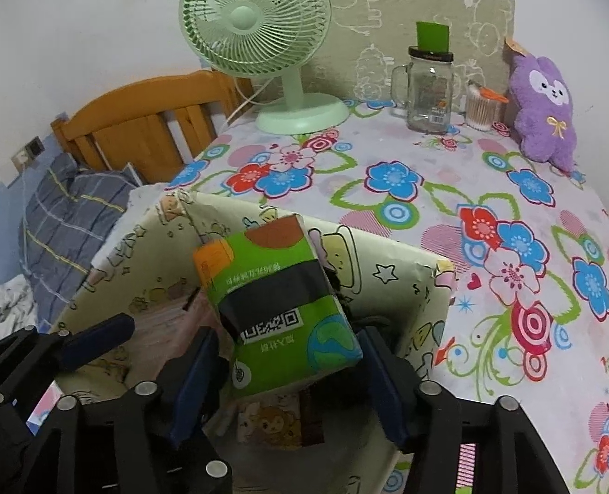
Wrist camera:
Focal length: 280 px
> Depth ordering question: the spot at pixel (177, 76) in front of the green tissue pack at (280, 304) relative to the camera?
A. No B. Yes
A
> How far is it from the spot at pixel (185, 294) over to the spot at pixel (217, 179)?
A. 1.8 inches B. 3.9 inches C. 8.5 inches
C
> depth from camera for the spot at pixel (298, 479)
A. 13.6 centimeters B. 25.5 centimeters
A
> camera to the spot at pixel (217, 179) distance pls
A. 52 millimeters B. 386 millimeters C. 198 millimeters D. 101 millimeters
B
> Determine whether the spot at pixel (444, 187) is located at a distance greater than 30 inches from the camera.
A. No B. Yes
A
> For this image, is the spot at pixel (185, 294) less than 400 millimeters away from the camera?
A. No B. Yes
B
